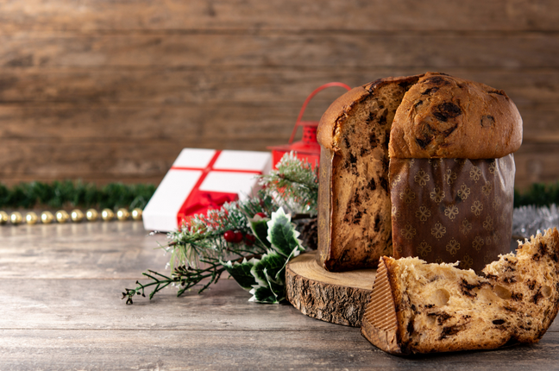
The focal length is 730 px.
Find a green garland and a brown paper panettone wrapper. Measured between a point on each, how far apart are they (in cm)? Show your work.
Green garland: at (252, 243), depth ≈ 68.3 cm
Brown paper panettone wrapper: at (452, 209), depth ≈ 54.1 cm
Gap across the image ≈ 15.9 cm
Depth gap = 68.3 − 54.1 = 14.2 cm
Straight-line distance = √(gap across the image² + depth gap²) = √(15.9² + 14.2²) = 21.3 cm
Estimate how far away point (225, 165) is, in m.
0.896
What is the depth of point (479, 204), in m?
0.546
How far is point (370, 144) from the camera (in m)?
0.581
